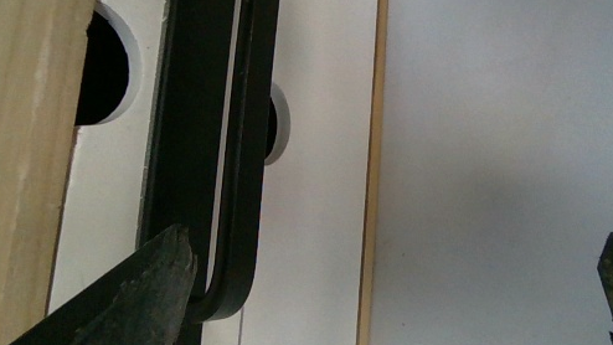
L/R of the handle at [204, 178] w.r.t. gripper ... left
